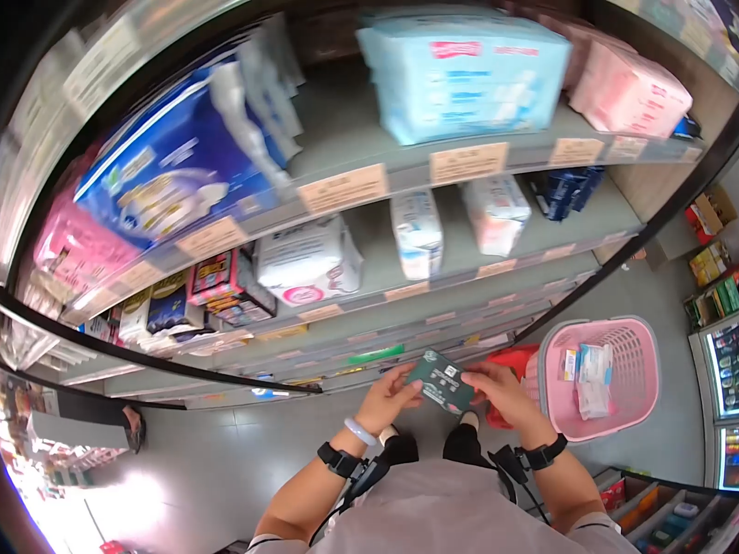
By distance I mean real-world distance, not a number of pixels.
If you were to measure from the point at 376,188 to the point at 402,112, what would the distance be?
5.6cm

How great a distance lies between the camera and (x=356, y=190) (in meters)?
0.185

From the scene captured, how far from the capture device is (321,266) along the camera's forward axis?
0.970 ft

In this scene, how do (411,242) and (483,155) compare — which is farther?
(411,242)

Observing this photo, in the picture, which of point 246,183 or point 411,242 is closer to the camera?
point 246,183

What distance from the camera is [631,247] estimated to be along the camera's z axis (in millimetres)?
363

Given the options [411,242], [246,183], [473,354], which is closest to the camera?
[246,183]

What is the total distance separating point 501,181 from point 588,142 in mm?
140

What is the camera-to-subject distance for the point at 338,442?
34.5 centimetres

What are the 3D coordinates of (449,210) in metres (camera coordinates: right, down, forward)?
(0.111, -0.096, 0.384)

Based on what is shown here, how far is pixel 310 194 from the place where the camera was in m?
0.177

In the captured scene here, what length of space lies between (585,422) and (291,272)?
86.6cm

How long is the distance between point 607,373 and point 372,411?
0.806 meters

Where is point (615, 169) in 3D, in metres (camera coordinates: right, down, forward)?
(0.451, -0.214, 0.353)

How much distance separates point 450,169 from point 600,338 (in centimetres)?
86.6

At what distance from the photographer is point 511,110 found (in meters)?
0.150

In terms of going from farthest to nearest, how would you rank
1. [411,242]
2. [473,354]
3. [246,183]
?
[473,354], [411,242], [246,183]

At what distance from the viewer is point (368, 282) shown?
361mm

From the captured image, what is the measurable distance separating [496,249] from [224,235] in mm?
302

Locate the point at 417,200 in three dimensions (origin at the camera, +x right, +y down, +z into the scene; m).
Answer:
(0.051, -0.084, 0.299)

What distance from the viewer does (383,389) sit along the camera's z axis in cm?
39.4

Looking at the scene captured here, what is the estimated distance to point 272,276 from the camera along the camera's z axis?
0.304 m

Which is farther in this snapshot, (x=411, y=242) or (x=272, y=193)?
(x=411, y=242)
